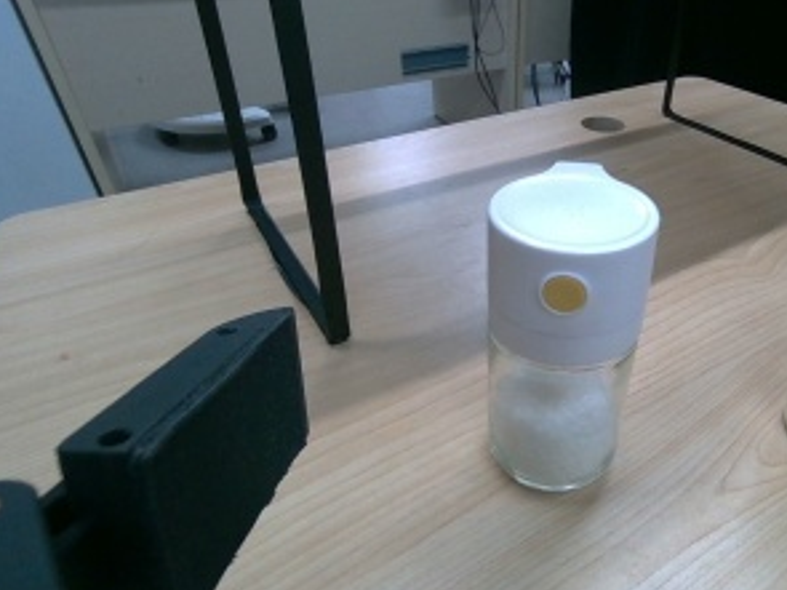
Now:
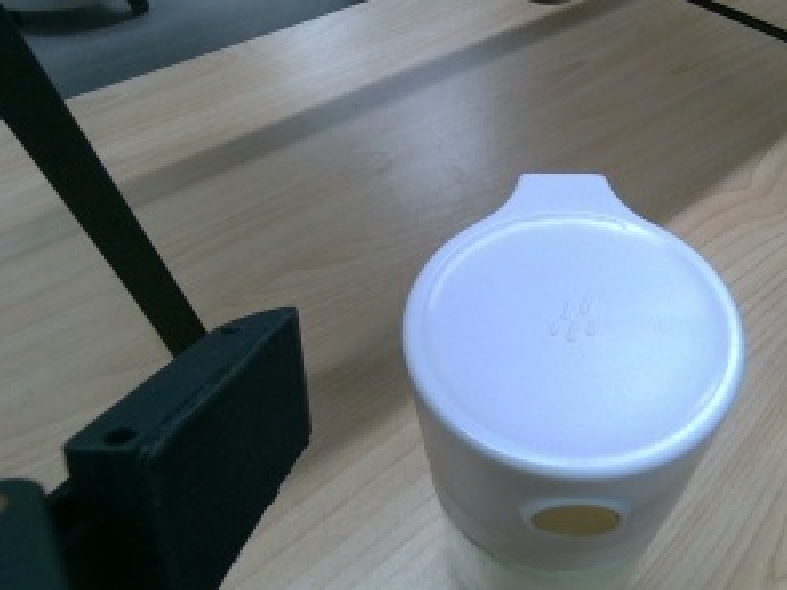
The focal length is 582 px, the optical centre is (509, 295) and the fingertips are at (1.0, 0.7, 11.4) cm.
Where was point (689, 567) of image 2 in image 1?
[661, 475]
